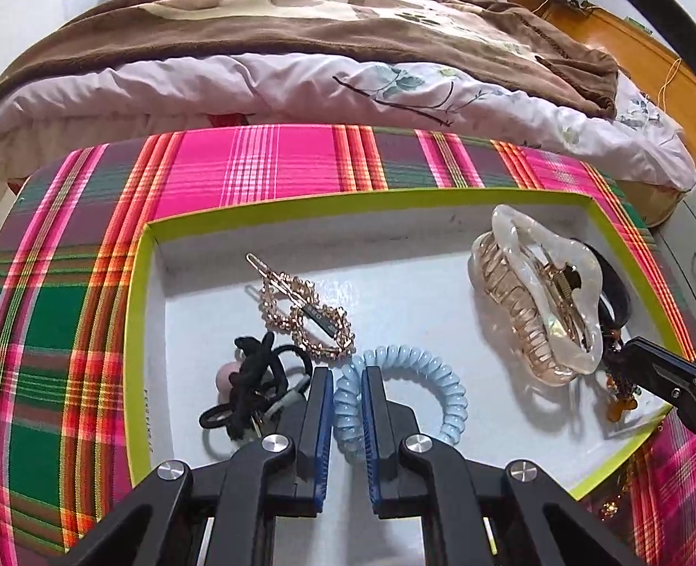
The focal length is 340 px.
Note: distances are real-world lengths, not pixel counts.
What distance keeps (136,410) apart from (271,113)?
1.507 ft

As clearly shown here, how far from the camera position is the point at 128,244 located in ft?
0.52

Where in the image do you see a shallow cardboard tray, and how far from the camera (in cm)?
(144, 321), 11.7 cm

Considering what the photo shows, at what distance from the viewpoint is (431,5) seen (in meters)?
1.05

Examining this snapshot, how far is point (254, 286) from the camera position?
154 millimetres

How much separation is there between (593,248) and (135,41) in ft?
2.34

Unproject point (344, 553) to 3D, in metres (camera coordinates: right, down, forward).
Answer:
(-0.001, 0.100, 0.098)

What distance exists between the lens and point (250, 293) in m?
0.15

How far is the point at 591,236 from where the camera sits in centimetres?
20.1

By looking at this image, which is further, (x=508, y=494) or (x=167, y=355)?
(x=167, y=355)

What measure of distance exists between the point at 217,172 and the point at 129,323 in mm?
127

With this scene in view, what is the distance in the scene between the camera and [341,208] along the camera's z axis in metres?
0.16

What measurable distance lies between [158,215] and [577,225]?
0.28 metres

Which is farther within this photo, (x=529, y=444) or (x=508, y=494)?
(x=529, y=444)

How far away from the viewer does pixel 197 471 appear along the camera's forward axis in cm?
7.1

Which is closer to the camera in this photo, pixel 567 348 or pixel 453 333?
pixel 567 348

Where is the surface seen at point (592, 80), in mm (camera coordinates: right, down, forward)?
(789, -662, 745)

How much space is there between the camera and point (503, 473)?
0.228ft
